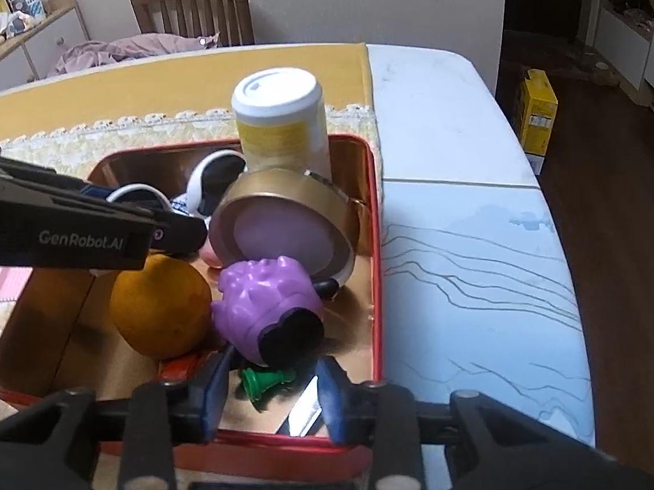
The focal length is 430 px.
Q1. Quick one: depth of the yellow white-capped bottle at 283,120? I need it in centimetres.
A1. about 19.0 centimetres

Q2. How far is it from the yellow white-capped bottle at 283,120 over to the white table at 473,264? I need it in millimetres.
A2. about 154 millimetres

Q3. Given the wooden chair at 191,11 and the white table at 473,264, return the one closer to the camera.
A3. the white table

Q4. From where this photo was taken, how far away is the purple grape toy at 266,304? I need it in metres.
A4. about 0.192 metres

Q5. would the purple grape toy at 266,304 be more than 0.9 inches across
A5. yes

